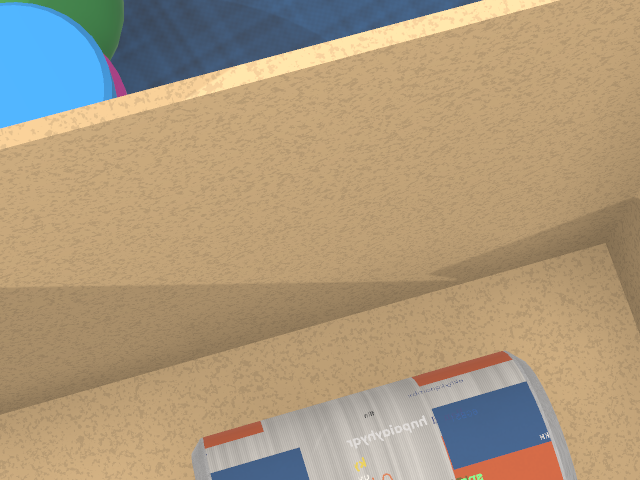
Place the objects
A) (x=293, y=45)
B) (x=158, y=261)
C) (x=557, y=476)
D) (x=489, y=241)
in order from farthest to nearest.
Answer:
(x=293, y=45) → (x=489, y=241) → (x=557, y=476) → (x=158, y=261)

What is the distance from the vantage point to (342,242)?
417 millimetres

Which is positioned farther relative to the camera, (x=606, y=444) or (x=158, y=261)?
(x=606, y=444)

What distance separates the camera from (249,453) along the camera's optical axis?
1.379 feet

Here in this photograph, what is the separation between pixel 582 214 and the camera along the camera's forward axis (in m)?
0.47

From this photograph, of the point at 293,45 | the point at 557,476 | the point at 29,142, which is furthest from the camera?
the point at 293,45

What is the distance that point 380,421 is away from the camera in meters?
0.42

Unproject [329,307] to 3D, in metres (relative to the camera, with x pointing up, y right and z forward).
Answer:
(-0.023, 0.003, 0.483)

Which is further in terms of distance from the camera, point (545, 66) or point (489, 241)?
point (489, 241)

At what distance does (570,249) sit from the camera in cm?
50.4

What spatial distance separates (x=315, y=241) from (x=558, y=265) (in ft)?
0.44

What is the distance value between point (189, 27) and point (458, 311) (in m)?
0.15

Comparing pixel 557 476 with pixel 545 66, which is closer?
pixel 545 66

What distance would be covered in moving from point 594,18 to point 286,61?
0.239 feet

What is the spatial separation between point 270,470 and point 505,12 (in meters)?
0.17

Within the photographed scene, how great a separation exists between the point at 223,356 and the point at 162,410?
0.094 ft

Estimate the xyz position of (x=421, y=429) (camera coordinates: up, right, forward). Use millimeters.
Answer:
(-57, 30, 417)

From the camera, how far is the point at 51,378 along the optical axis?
0.47 m

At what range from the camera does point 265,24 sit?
541 mm

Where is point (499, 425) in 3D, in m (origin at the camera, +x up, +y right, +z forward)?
(-0.056, 0.054, 0.416)

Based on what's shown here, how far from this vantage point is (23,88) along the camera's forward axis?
39.0cm

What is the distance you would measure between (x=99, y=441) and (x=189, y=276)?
0.359ft

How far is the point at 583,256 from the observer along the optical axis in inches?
20.02
